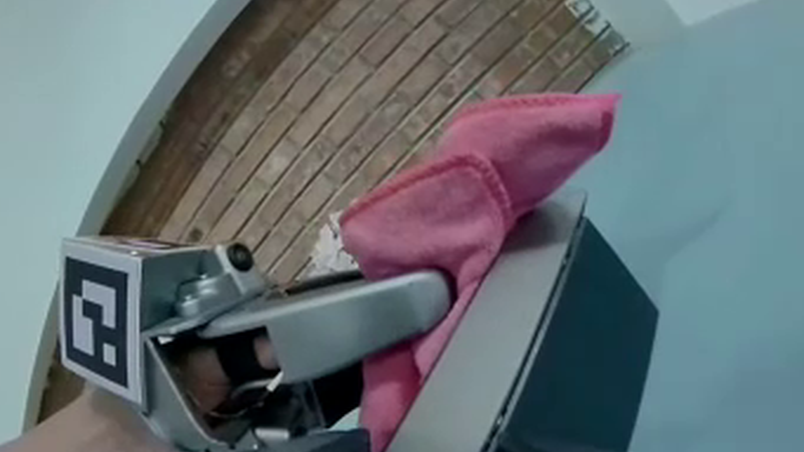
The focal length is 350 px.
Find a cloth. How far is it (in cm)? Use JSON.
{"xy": [446, 215], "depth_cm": 13.5}
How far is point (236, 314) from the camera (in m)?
0.134
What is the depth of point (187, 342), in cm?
13.2
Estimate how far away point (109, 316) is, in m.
0.114
